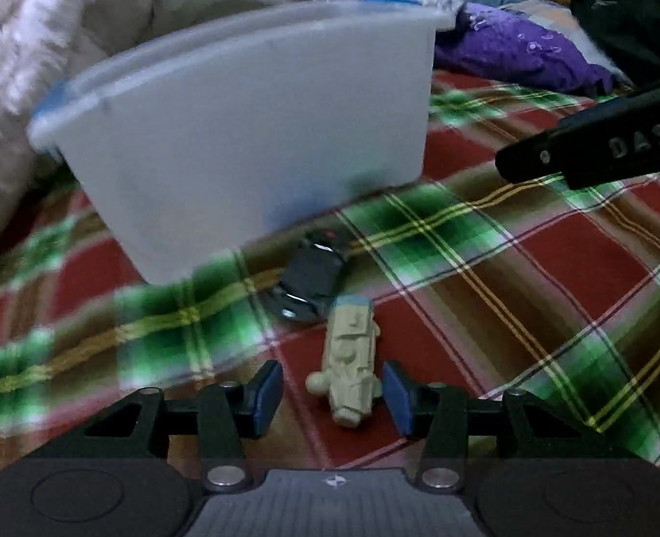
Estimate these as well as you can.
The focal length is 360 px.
Would you say the small black toy car at (x=315, y=277) lies more than 9 cm from where the camera is?
[A] Yes
[B] No
A
What's the distance to the translucent white plastic bin at (x=245, y=135) from the camera position?
[A] 18.7 cm
[B] 39.5 cm
[C] 8.8 cm
A
what's the real distance the small black toy car at (x=315, y=277) to the translucent white plastic bin at (x=245, y=135)
[A] 8.7 cm
[B] 2.4 cm
[C] 4.6 cm
[D] 16.6 cm
A
